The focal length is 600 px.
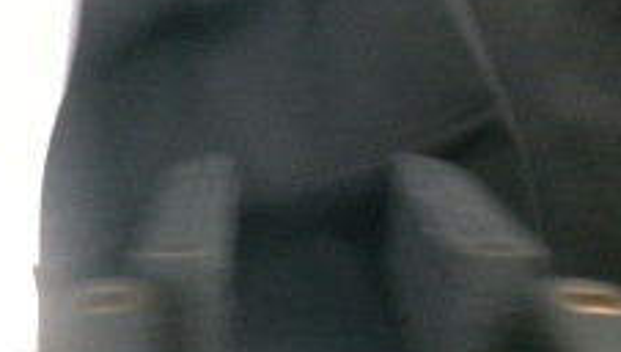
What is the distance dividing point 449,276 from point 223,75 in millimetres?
79

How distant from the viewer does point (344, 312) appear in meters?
0.101

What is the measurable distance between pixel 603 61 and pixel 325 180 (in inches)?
2.78

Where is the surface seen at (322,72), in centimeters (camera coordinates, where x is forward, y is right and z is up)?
(13.8, 0.3, 2.4)

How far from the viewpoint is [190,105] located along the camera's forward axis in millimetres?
132

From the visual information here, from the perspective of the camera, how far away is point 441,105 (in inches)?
5.13

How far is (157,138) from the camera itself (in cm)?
12.7

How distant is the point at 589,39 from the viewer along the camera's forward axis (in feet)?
0.471

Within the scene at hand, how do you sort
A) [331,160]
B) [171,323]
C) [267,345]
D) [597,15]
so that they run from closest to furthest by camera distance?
[171,323] < [267,345] < [331,160] < [597,15]

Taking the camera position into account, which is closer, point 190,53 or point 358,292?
point 358,292

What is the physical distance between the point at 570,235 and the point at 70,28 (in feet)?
0.378

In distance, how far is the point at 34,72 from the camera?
4.95 inches

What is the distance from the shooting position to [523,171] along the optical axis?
12.2cm

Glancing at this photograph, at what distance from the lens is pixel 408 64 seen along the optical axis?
0.138m

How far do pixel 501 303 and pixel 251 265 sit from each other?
47 millimetres

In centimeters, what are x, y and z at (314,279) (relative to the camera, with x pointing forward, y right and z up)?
(10.5, 0.0, -1.8)

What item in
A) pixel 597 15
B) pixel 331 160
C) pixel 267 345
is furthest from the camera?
pixel 597 15

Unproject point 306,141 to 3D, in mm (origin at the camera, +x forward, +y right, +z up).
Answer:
(125, -1, 7)

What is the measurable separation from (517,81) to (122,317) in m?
0.106

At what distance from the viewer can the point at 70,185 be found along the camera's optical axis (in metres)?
0.113

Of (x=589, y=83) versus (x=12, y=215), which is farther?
(x=589, y=83)

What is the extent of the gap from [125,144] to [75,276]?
3.6cm

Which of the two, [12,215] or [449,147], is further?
[449,147]
